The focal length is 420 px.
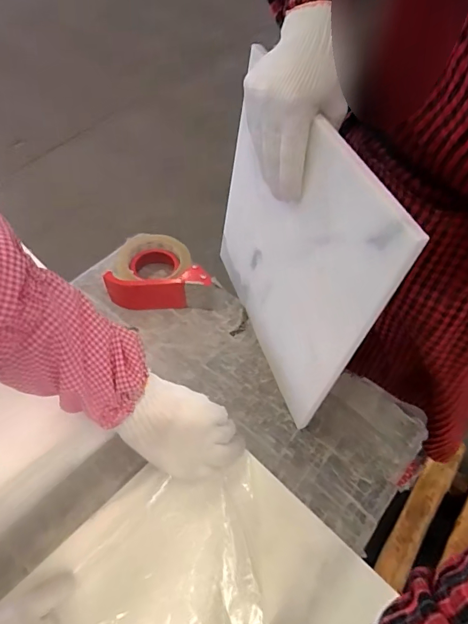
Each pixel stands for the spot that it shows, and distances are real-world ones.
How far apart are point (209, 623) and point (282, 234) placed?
1.268ft

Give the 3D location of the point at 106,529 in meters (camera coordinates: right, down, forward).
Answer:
(-0.130, 0.221, 0.426)

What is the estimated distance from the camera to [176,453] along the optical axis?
41.0 cm

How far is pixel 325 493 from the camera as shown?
46.7 cm

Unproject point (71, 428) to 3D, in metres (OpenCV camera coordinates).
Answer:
(-0.162, 0.116, 0.419)

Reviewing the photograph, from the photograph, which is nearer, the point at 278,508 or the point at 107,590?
the point at 107,590

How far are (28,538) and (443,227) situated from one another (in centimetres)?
51.9

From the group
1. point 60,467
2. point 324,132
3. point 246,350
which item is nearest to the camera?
point 324,132

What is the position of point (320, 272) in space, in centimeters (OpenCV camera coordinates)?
(8.3, -3.8, 40.2)

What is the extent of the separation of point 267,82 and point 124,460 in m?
0.417

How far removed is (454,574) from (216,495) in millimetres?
239

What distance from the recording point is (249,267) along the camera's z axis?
1.851ft

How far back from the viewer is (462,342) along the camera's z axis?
1.657 ft

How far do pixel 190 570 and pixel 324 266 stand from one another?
0.323 m

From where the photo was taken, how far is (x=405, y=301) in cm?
49.4

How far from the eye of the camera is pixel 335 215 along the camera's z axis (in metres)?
0.357

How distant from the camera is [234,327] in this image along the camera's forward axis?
1.966 feet

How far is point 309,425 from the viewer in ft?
1.696

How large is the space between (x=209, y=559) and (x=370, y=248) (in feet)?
1.097

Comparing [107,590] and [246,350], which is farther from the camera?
[246,350]

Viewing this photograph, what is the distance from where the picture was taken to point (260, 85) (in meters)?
0.370

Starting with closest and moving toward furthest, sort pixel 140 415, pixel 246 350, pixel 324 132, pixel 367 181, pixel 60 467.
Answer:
pixel 367 181, pixel 324 132, pixel 140 415, pixel 60 467, pixel 246 350

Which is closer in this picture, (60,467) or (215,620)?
(215,620)
